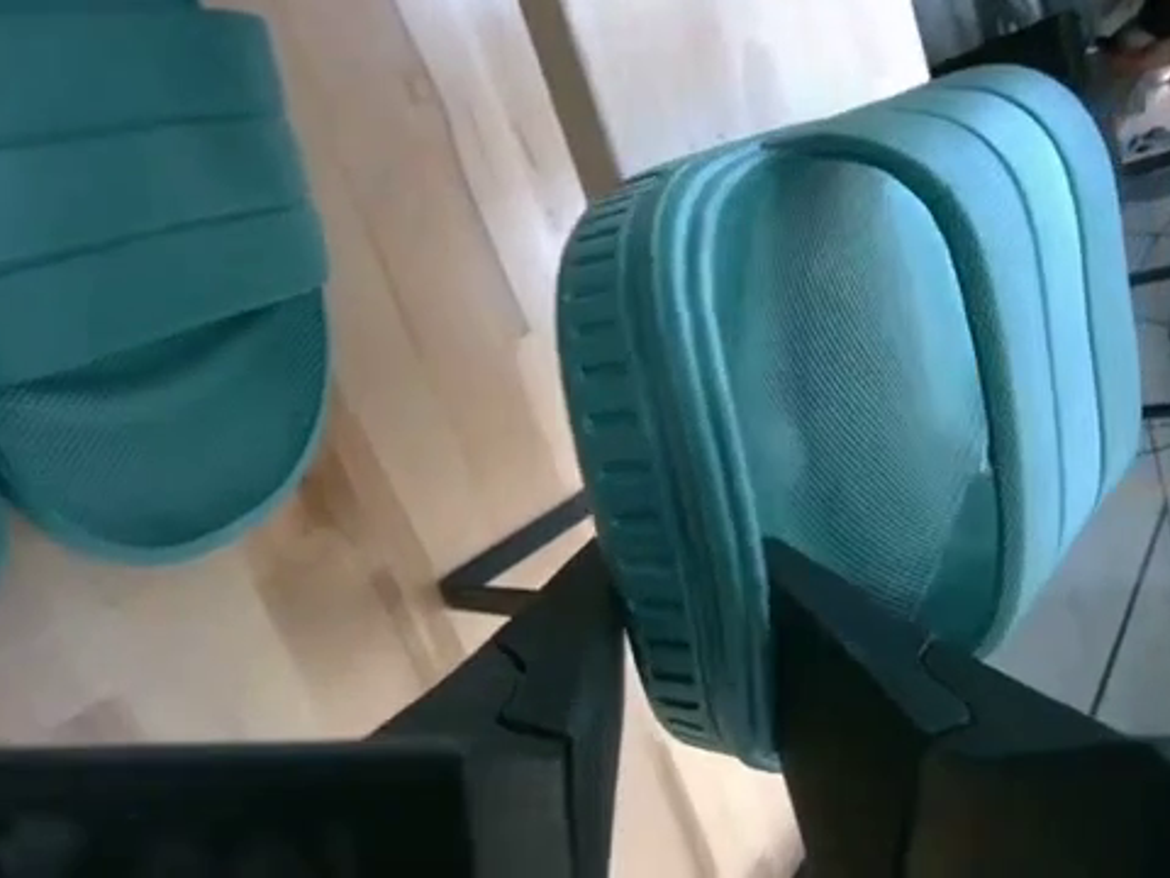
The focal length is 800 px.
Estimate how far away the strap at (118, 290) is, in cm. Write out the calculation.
Physical size ≈ 2.3 cm
Endpoints: (109, 249), (130, 346)
Apparent size = √((130 - 109)² + (346 - 249)²) = 99 px
Distance from the camera = focal length × physical size / apparent size = 800 × 2.3 / 99 = 18.6 cm
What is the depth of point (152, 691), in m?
0.22
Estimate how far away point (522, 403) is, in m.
0.32
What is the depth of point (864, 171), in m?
0.12
